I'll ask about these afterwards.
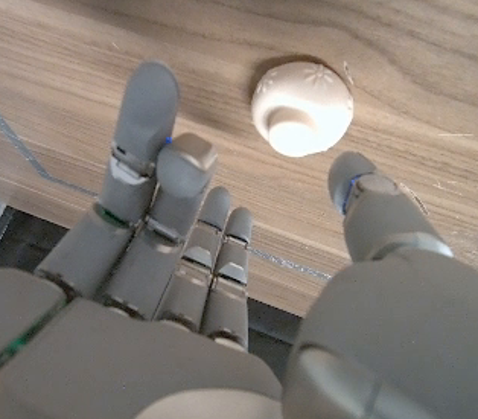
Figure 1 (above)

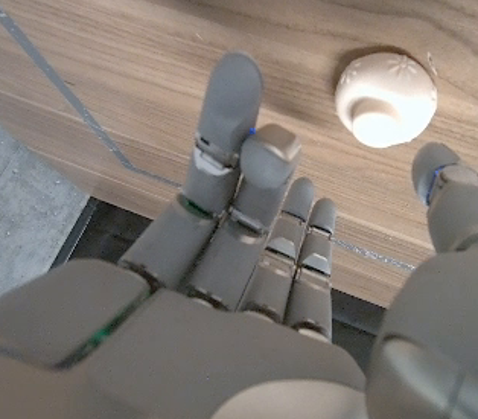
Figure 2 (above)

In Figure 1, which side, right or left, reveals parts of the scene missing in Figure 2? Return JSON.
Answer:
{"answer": "right"}
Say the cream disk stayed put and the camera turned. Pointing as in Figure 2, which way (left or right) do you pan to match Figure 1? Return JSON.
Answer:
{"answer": "right"}
